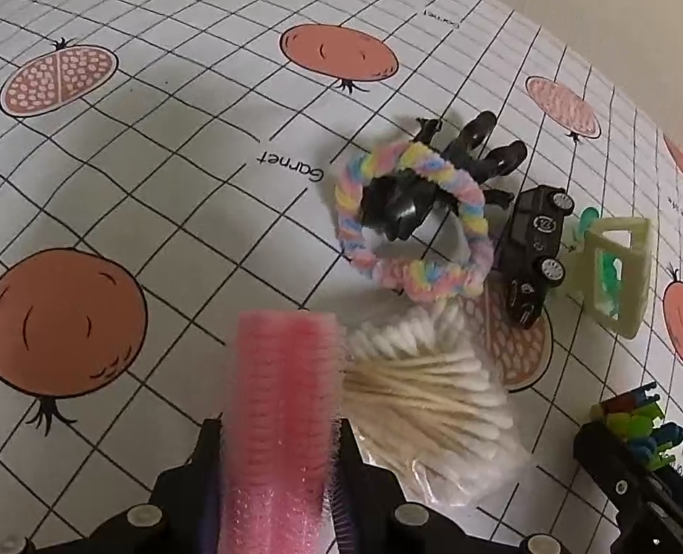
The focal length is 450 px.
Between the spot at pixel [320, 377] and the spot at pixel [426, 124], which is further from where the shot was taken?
the spot at pixel [426, 124]
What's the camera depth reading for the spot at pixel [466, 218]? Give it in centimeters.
about 17.8 centimetres
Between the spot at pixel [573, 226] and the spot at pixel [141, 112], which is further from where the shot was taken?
the spot at pixel [573, 226]
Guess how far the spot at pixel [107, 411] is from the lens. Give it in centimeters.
about 13.2 centimetres
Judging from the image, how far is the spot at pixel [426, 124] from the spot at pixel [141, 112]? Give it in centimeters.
about 13.7 centimetres
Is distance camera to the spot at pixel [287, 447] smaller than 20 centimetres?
yes
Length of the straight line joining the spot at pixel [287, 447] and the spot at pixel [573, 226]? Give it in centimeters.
about 21.3 centimetres
